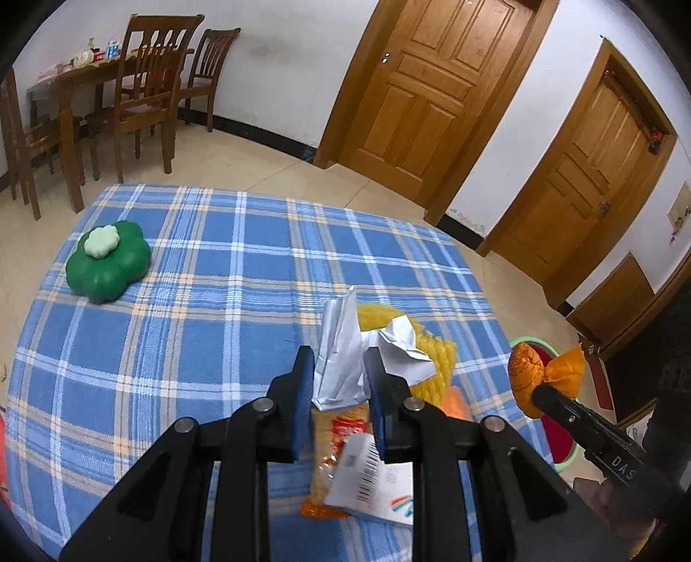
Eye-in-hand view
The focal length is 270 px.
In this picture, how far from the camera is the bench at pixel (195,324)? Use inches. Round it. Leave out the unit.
8
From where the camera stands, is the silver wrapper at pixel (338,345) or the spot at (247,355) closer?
silver wrapper at pixel (338,345)
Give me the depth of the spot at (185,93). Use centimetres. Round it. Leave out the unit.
122
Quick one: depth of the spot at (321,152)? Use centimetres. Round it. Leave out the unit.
170
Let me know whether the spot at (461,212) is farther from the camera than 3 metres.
no
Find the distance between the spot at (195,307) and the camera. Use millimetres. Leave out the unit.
201
